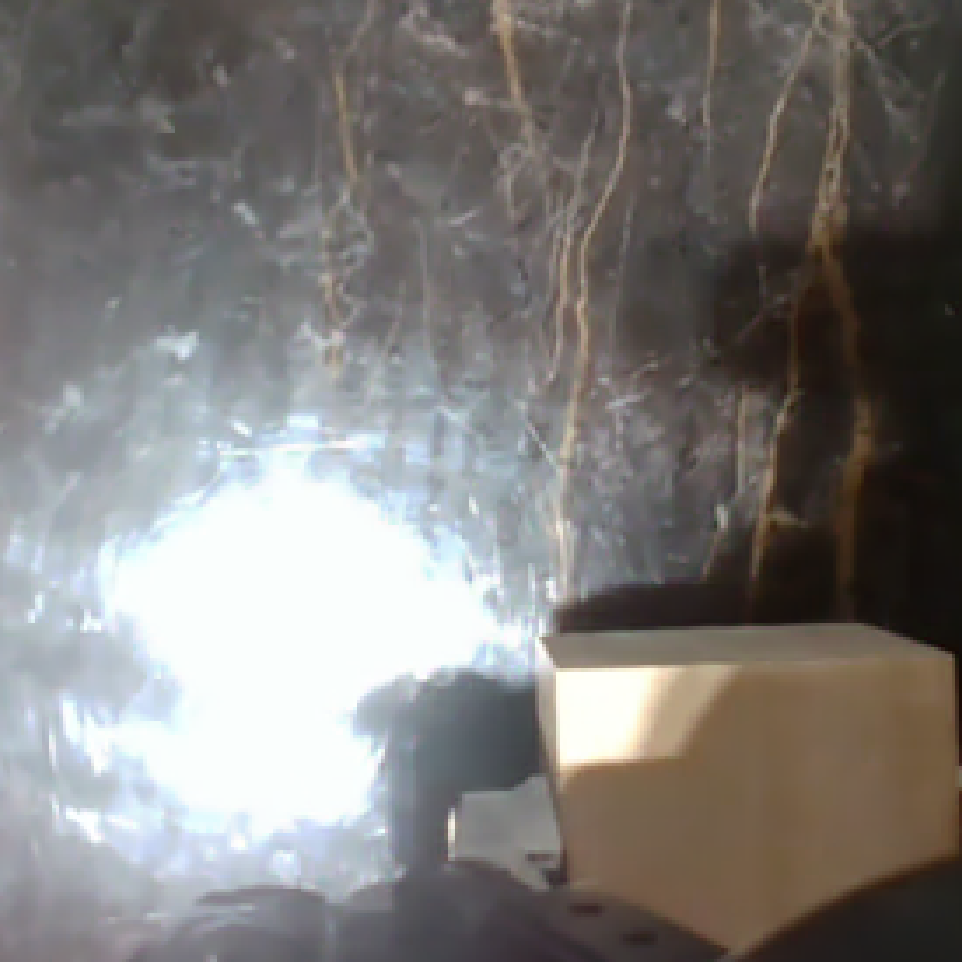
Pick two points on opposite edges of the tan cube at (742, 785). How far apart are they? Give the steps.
Actual size ≈ 4.6 cm
Edges: (557, 793), (955, 778)
Apparent size = √((955 - 557)² + (793 - 778)²) = 398 px
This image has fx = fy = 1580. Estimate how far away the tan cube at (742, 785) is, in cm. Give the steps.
Depth = focal length × actual size / apparent size = 1580 × 4.6 / 398 = 18.3 cm
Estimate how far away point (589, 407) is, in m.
0.256
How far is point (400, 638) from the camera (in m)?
0.257
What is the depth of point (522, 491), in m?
0.257
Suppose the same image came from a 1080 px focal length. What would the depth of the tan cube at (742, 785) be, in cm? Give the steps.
Depth = focal length × actual size / apparent size = 1080 × 4.6 / 398 = 12.5 cm
